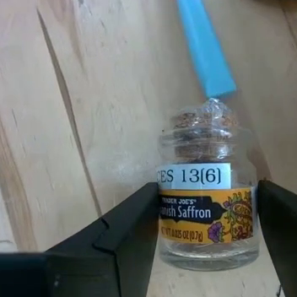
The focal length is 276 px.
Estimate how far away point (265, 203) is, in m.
0.10
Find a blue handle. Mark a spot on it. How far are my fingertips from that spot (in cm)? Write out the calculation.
Where the fingertips would meet: pixel (214, 197), depth ≈ 10.9 cm
Blue handle: pixel (205, 45), depth ≈ 12.2 cm
Ahead = object depth - fingertip depth = 12.2 - 10.9 = 1.3 cm
Right of the fingertips ≈ -0.3 cm
Down from the fingertips ≈ -6.5 cm
Distance = sqrt(ahead^2 + right^2 + down^2) = sqrt(1.3^2 + (-0.3)^2 + (-6.5)^2) = 6.6 cm
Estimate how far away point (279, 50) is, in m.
0.13
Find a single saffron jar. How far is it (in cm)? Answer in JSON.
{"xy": [201, 207], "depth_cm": 9.3}
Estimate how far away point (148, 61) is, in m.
0.13
